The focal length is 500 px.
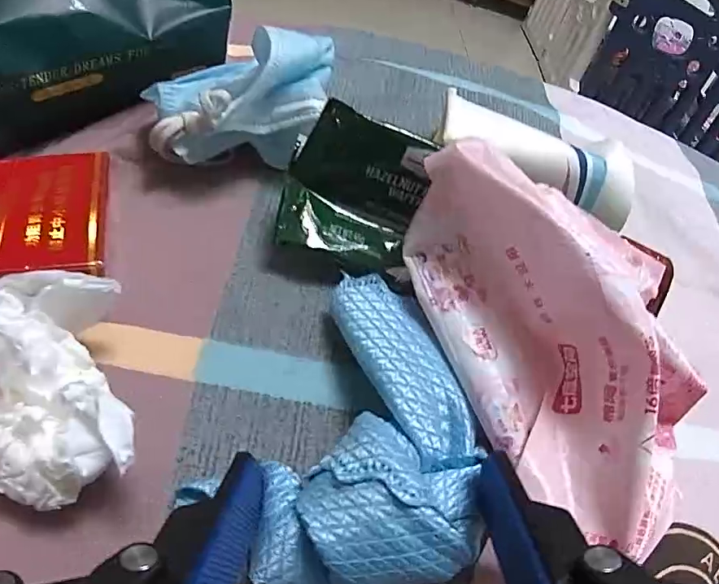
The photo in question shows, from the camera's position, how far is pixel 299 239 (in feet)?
0.549

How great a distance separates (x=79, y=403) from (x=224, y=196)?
10.8 centimetres

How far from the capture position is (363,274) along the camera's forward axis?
0.571 feet

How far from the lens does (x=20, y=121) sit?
0.558 feet

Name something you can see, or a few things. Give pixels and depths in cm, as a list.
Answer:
- crumpled blue quilted cloth [390,459]: 11.2 cm
- dark green tissue pack [57,43]: 16.1 cm
- blue face mask [249,98]: 17.6 cm
- dark green packet [355,196]: 17.1 cm
- pink plastic wrapper [559,345]: 12.0 cm

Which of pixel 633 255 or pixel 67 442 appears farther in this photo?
pixel 633 255

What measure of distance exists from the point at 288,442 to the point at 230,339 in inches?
1.50

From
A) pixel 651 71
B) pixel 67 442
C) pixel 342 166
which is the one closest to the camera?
pixel 67 442

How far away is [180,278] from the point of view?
6.39 inches

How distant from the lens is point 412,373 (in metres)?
0.132

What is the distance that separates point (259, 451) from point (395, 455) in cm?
4.2

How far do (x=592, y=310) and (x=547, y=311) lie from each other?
0.012 metres

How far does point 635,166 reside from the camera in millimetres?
286

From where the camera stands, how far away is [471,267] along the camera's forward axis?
135 millimetres

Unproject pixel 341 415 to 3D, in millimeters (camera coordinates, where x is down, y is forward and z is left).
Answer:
(36, 145, 6)

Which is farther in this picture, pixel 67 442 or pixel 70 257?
pixel 70 257

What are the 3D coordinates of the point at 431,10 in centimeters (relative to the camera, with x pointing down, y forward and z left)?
(-109.1, 170.0, -26.9)

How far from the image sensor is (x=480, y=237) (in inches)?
5.16
